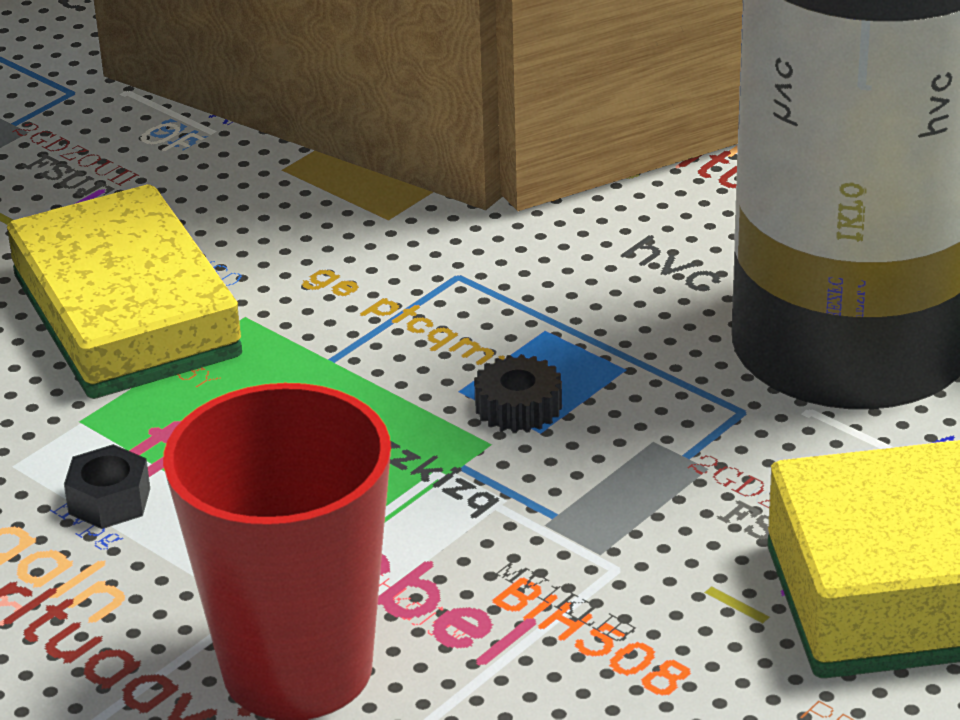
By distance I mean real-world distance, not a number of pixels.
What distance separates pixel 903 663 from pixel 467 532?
0.154 metres

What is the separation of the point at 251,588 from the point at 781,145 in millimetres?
244

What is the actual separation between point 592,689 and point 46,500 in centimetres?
20.8

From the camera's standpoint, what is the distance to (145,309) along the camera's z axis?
37.06 inches

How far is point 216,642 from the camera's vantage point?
0.798 meters

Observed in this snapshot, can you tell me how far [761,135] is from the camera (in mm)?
882

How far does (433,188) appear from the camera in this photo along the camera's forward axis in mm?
1045

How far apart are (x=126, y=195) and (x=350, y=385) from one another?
130 mm

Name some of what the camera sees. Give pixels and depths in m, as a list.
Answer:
- gear (518, 393): 0.917 m
- cup (291, 568): 0.758 m

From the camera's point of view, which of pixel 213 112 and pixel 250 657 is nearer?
pixel 250 657

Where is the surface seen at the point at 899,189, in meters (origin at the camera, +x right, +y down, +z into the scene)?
(0.139, -0.057, 0.869)

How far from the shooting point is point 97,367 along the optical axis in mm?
932

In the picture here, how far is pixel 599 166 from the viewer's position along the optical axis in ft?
3.396

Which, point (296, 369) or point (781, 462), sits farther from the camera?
point (296, 369)

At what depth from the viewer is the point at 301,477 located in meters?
0.812

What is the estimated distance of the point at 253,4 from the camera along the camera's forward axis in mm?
1051

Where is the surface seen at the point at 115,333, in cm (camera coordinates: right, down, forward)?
(-13.0, -0.9, 93.0)
